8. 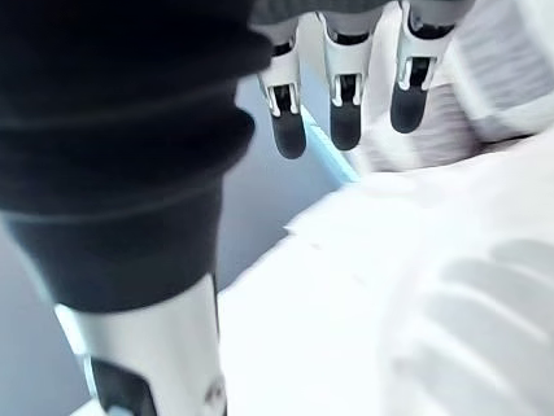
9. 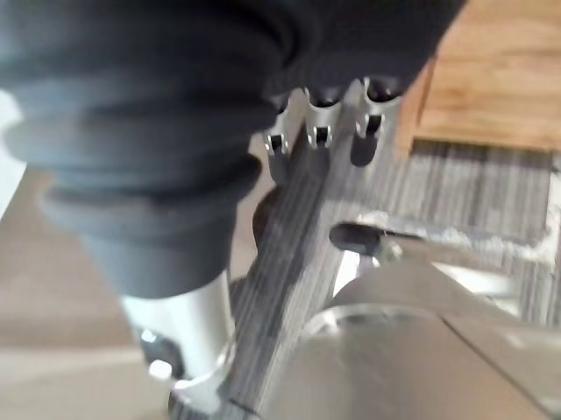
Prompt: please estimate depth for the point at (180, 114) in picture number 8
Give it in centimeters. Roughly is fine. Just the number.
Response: 6

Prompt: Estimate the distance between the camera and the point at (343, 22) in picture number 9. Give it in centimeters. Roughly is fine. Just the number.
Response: 7

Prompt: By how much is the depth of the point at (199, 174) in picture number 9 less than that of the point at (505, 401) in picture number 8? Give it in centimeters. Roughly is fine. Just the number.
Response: 9

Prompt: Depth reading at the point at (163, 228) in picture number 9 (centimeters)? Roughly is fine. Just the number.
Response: 7

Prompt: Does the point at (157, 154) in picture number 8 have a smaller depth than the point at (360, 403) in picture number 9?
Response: yes

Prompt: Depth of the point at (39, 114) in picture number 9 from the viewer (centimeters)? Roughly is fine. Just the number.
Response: 6

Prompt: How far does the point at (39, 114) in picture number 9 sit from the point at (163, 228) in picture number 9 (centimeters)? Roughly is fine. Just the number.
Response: 4

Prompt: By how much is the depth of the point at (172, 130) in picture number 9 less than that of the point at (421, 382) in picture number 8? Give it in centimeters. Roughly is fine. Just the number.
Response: 13

